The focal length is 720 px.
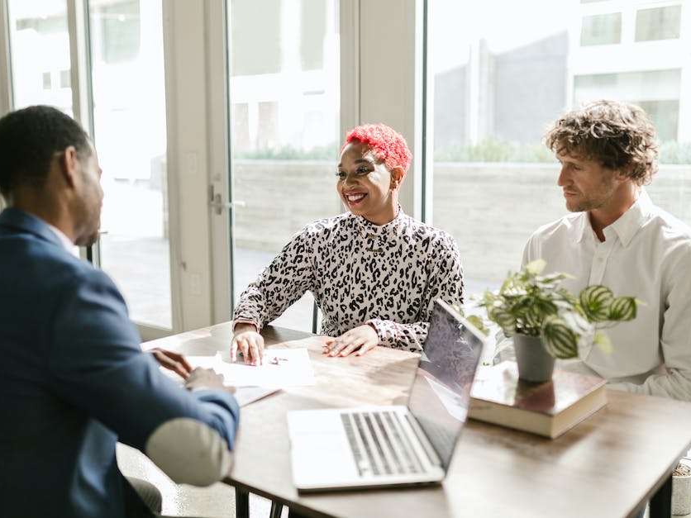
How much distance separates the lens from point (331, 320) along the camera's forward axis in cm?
216

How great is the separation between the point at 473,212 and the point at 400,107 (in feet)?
1.79

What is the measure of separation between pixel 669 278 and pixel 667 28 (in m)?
1.10

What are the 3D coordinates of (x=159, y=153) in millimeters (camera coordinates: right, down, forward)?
(-1082, -617, 4158)

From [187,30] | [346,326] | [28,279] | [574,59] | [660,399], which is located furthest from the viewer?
[187,30]

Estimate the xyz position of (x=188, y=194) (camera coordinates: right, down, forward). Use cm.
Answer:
(-86, -35, 391)

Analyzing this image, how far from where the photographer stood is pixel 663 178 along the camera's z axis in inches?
97.6

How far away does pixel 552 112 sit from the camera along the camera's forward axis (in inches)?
113

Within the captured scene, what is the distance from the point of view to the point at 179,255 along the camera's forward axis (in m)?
4.02

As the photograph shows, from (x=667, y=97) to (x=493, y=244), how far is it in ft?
3.03

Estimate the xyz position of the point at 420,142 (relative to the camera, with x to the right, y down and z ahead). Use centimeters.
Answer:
(31, -49, 302)

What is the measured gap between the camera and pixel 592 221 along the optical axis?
1947 mm

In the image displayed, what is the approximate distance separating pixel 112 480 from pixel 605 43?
88.0 inches

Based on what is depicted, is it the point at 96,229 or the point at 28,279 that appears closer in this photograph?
the point at 28,279

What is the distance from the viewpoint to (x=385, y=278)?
209 centimetres

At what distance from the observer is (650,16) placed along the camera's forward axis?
2.46 metres

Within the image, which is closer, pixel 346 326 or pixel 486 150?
pixel 346 326

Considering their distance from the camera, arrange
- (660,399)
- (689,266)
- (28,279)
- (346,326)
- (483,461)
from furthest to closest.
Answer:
(346,326) → (689,266) → (660,399) → (483,461) → (28,279)

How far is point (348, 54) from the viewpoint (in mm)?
3089

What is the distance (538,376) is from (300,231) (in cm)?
100

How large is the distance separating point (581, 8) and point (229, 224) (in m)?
2.01

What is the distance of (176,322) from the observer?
4.11 meters

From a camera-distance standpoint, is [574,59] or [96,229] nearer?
[96,229]
